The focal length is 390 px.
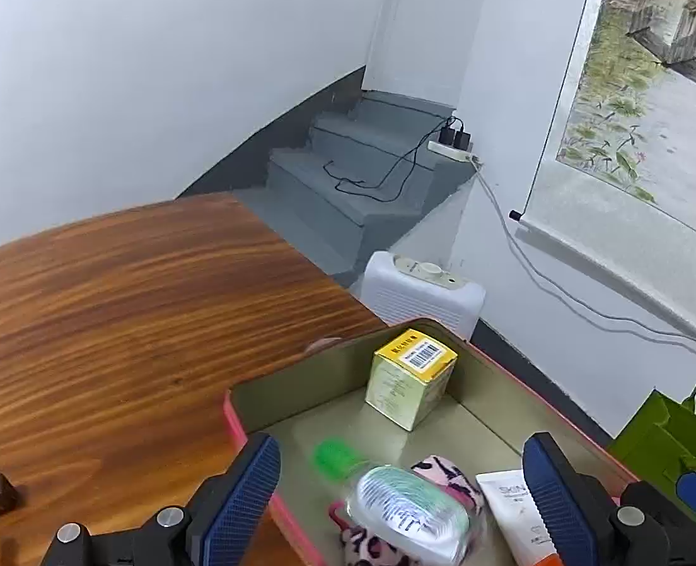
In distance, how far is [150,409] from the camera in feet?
0.865

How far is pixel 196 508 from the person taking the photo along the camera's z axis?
0.074m

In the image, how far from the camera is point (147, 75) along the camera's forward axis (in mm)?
1353

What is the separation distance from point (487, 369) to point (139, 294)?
1.194ft

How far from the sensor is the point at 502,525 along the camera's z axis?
0.629ft

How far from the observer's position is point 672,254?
2.363 ft

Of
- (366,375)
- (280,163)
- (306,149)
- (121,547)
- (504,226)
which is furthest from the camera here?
(306,149)

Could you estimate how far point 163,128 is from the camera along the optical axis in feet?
4.999

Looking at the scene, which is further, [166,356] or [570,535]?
[166,356]

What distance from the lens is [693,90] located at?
0.582 m

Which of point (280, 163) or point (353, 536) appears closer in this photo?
point (353, 536)

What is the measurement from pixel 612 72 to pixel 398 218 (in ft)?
2.713

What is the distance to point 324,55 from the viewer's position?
1717 mm

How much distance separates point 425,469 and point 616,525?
15.5 centimetres

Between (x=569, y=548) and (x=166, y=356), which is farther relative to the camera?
(x=166, y=356)

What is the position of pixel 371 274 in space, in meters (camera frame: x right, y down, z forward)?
(0.043, -0.015, 0.730)

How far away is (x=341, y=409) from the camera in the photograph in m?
0.285

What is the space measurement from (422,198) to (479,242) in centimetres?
25.8

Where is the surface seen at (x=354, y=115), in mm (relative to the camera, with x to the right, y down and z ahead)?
(13, -904, 1965)

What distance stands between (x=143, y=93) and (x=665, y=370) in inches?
84.14

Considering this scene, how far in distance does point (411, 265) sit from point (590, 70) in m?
0.791

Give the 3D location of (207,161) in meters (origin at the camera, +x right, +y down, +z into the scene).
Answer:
(-0.680, -0.587, 1.717)

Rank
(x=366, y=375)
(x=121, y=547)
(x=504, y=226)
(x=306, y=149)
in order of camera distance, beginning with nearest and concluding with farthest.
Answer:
(x=121, y=547)
(x=366, y=375)
(x=504, y=226)
(x=306, y=149)
